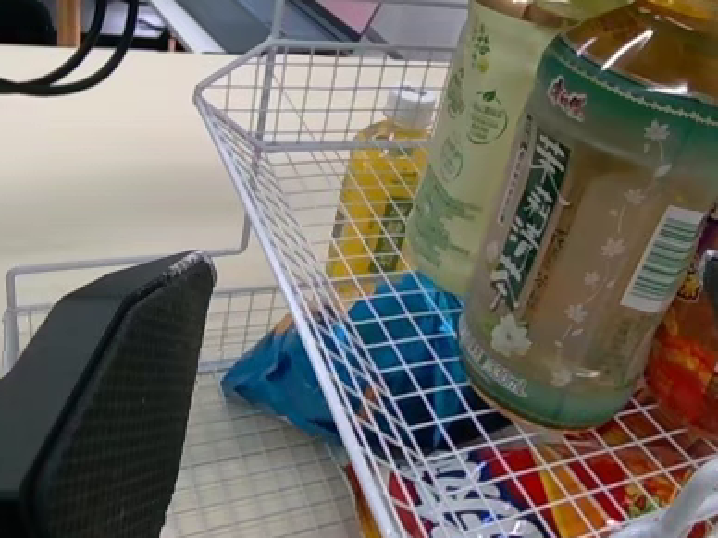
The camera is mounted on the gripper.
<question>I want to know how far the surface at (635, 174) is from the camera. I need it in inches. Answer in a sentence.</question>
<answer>Measured from the camera, the surface at (635, 174) is 7.1 in away.</answer>
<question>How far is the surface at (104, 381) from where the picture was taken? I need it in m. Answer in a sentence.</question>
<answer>Relative to the camera, the surface at (104, 381) sits at a depth of 0.069 m.</answer>
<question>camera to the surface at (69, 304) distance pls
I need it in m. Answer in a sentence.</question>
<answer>Looking through the camera, the surface at (69, 304) is about 0.079 m away.</answer>
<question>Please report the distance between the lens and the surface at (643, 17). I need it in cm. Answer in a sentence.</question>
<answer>Measured from the camera, the surface at (643, 17) is 18.2 cm away.</answer>
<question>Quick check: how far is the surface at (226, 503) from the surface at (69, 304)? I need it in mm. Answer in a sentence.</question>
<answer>A straight line from the surface at (226, 503) to the surface at (69, 304) would be 299 mm long.</answer>
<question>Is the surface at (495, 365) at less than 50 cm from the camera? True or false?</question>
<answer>True.</answer>
